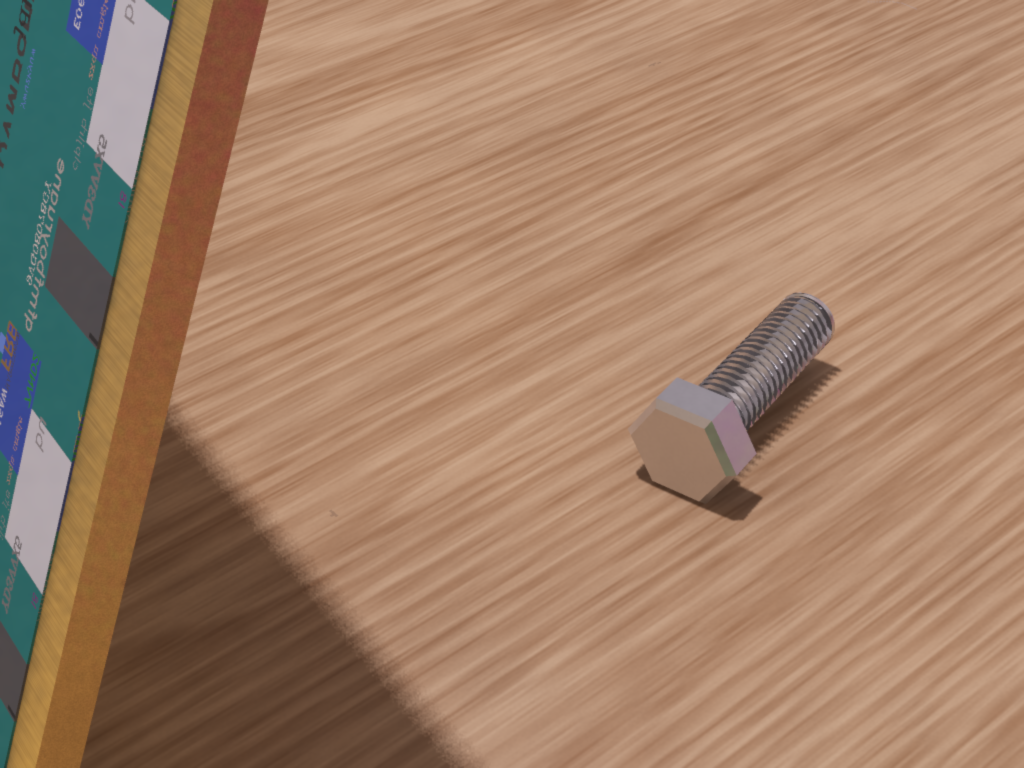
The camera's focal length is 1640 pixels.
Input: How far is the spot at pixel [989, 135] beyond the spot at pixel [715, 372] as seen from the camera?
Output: 11.9 centimeters, approximately.
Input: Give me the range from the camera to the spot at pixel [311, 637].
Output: The camera is 34.7 centimeters from the spot at pixel [311, 637].
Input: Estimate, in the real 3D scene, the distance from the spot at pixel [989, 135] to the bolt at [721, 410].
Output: 19.1 centimeters or so.
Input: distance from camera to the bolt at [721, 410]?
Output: 36.4 centimeters.
